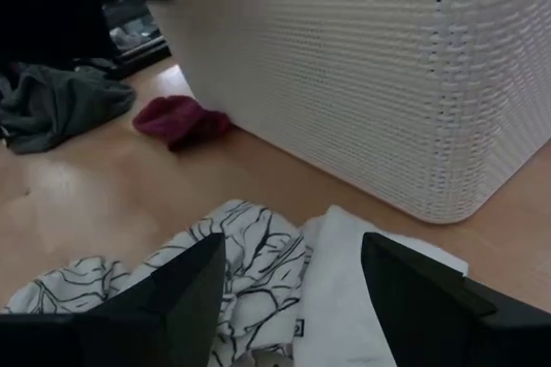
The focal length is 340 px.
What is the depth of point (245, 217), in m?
0.190
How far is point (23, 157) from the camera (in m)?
0.461
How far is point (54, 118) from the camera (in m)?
0.444
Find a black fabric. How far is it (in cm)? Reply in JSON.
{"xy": [62, 102], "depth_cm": 43.7}
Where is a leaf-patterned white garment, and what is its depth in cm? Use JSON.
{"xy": [266, 251], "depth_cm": 16.6}
